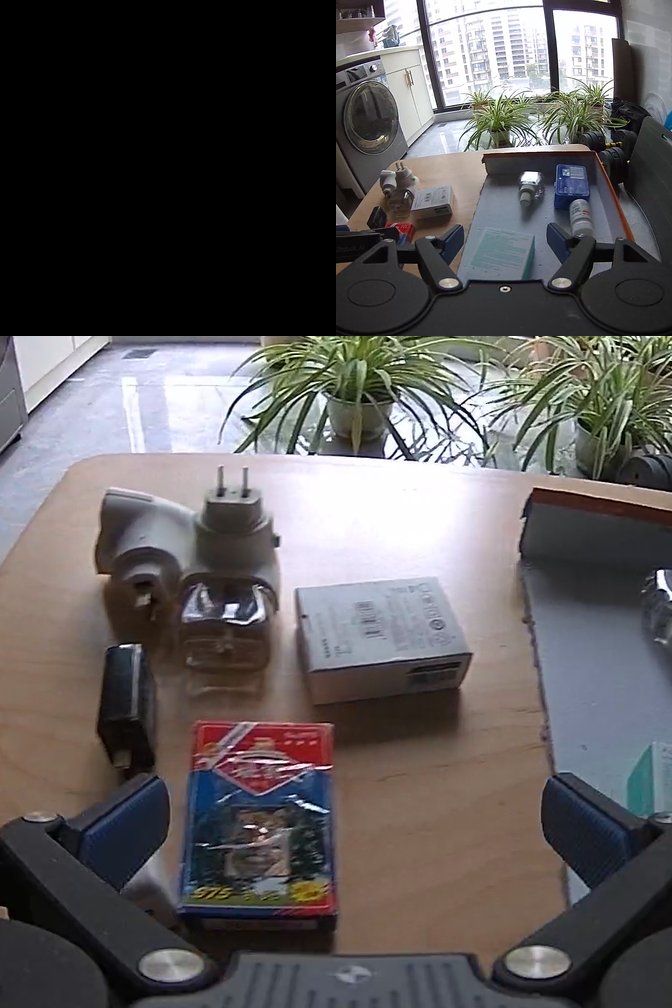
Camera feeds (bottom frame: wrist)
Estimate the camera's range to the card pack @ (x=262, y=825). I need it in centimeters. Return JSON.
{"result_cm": 22.4}
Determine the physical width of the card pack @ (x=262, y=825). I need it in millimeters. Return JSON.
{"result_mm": 56}
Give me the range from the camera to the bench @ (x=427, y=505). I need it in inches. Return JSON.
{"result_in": 16.4}
